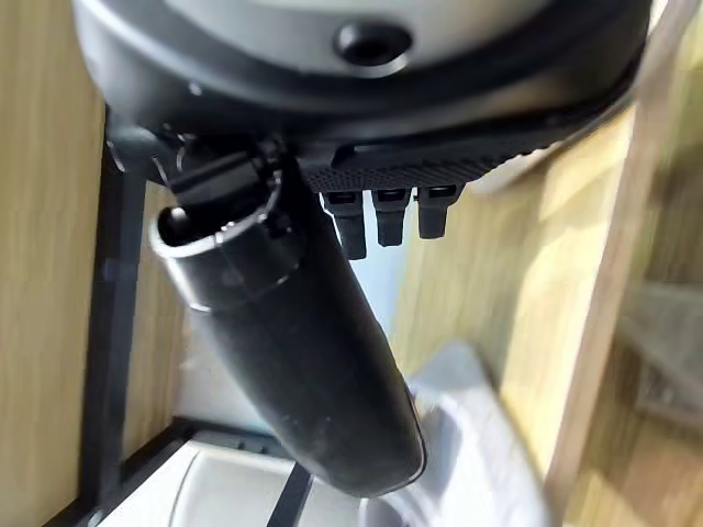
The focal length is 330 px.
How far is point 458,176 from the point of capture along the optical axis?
2.88 inches

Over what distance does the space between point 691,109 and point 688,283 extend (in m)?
0.087

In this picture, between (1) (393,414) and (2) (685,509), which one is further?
(2) (685,509)

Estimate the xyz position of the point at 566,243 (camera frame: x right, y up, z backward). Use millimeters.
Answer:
(103, 15, -160)

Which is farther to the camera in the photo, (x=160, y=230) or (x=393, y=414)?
(x=393, y=414)

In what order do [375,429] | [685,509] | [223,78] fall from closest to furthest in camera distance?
[223,78], [375,429], [685,509]

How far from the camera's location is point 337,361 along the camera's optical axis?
0.244ft

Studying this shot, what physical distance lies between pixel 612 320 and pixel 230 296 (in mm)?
154

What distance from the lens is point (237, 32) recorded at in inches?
1.51

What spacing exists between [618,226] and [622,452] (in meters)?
0.132

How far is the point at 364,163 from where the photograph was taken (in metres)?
0.065

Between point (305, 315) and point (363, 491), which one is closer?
point (305, 315)

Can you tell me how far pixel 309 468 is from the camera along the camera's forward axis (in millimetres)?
92

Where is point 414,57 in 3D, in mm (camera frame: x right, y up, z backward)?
(8, 28, -43)

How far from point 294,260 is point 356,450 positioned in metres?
0.058

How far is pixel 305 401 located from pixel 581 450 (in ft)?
0.470

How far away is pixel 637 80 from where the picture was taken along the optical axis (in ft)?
0.375

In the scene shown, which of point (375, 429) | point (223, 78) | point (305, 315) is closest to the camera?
point (223, 78)

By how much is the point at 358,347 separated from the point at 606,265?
120mm

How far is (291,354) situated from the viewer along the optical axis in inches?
2.73

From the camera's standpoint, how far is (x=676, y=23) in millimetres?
105

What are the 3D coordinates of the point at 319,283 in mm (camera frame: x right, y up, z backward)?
(-6, -2, -68)

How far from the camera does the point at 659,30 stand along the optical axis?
108mm
